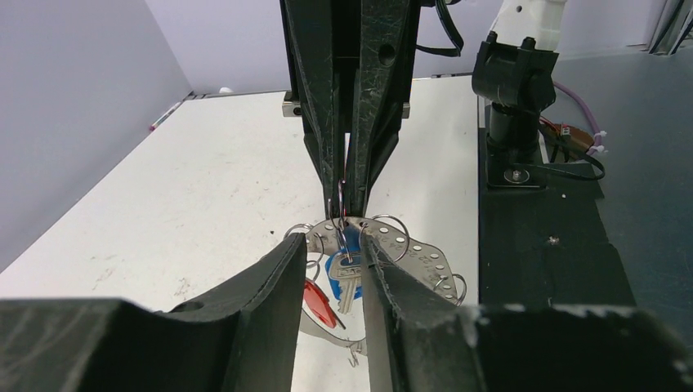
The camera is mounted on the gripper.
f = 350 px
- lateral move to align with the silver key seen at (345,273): 0.5cm right.
